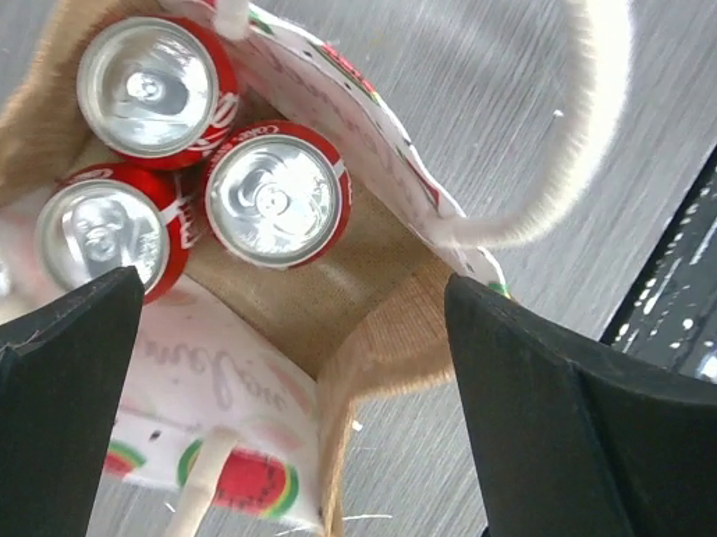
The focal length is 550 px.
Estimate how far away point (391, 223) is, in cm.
33.7
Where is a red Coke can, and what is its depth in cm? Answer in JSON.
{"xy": [114, 216], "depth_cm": 21.9}
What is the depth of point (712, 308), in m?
0.35
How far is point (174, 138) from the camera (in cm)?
21.6
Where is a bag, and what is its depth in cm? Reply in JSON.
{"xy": [325, 317], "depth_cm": 34.6}
